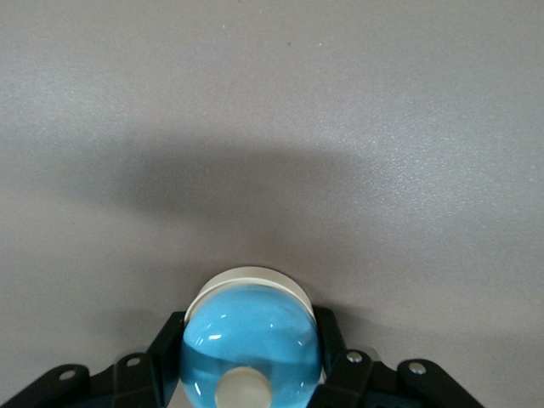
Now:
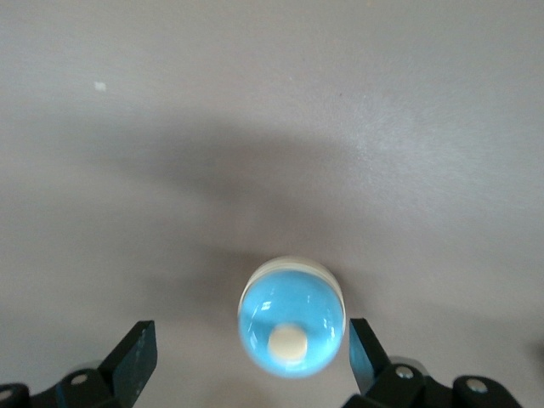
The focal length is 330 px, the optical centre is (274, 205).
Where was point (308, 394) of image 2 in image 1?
out of view
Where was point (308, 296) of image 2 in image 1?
[273, 318]
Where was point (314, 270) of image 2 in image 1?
[284, 282]
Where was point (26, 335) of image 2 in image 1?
out of view
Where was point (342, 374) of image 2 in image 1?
out of view
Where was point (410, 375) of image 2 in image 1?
on the gripper
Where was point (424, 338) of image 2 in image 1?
hidden
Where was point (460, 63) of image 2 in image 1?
out of view
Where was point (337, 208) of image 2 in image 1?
[311, 198]
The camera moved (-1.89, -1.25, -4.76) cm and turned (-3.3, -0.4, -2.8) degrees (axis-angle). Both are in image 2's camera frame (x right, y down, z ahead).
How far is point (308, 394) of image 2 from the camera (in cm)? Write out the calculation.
Same point in image 1: out of view, so can't triangulate
Depth ≈ 21.3 cm
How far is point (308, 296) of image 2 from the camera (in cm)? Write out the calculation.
Same point in image 1: (273, 318)
Lens distortion: small
With the camera's turn undone = (273, 318) rotated by (3.3, 0.4, 2.8) degrees = (270, 297)
Parallax in x = 270 − 308 = -38 px
Pixels from centre = 270 − 274 = -4 px
Depth = (focal length × move right − pixels from centre × move ahead) / parallax = (330 × (-1.89) − (-4) × (-4.76)) / (-38) = (-623.7 − 19.04) / (-38) = -642.74 / (-38) = 16.9 cm
